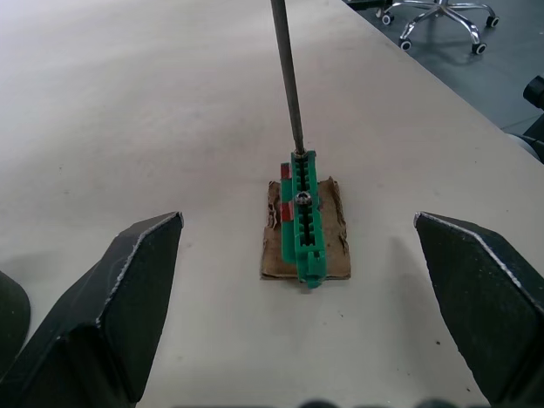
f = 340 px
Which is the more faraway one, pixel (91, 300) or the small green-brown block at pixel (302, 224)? The small green-brown block at pixel (302, 224).
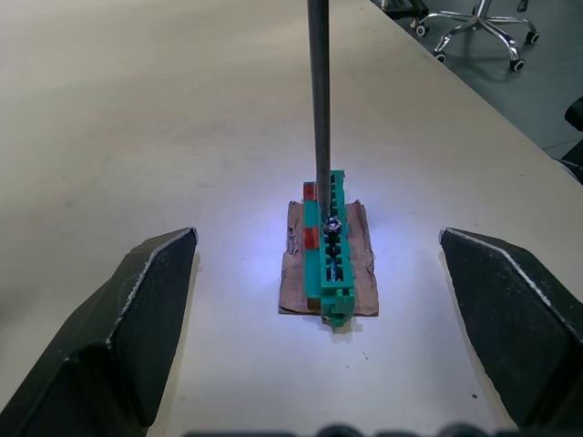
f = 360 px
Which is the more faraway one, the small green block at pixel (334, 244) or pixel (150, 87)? Pixel (150, 87).
